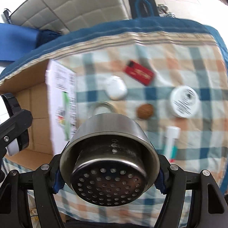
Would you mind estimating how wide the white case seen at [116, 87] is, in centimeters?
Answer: 4.4 centimeters
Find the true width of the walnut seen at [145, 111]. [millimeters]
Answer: 36 millimeters
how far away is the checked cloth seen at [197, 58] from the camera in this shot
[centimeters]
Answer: 18.2 centimeters
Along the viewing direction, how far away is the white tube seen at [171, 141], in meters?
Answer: 0.208 meters
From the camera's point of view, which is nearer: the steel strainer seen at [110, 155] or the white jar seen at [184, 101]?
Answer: The steel strainer
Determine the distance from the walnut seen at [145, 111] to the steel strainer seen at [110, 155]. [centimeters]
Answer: 17.2 centimeters
